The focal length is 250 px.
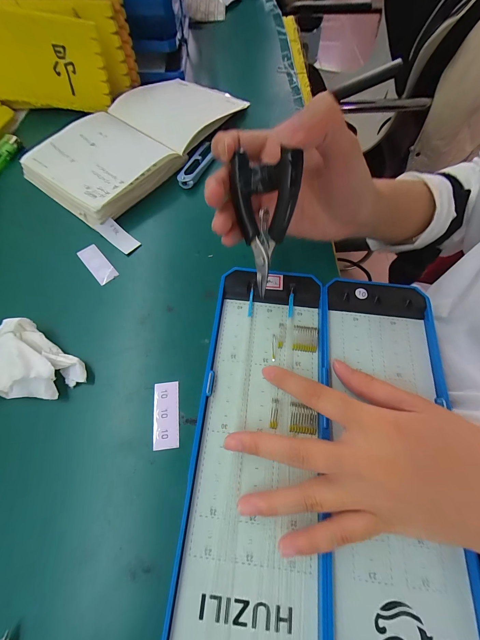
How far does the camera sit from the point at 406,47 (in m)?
0.672

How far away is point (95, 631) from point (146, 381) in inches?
5.68

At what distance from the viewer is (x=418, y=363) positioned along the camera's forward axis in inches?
7.89

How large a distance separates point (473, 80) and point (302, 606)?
0.861 m

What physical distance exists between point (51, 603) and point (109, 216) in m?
0.290

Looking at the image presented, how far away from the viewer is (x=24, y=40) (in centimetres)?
28.3

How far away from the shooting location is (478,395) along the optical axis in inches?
6.95

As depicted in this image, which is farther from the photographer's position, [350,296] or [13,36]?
[13,36]

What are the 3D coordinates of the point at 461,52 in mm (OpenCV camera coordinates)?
(446, -538, 513)

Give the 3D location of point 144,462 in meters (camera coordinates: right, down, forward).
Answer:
(-0.067, 0.100, 0.178)

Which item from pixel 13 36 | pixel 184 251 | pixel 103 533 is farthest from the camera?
pixel 13 36

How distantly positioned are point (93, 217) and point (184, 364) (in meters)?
0.173

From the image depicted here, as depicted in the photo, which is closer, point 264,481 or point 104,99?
point 264,481

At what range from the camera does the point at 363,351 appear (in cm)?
20.4

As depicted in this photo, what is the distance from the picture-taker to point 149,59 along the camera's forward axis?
0.352m

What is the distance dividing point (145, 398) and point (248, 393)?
7.8cm

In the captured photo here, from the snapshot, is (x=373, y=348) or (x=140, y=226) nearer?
(x=373, y=348)

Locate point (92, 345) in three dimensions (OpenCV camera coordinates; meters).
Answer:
(-0.124, 0.021, 0.213)

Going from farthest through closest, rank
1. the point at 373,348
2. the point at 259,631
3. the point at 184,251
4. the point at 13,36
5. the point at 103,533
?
the point at 13,36, the point at 184,251, the point at 373,348, the point at 103,533, the point at 259,631

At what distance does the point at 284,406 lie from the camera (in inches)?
7.36

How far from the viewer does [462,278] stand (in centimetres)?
23.2

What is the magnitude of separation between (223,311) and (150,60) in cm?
39.4

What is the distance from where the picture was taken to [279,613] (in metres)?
0.144
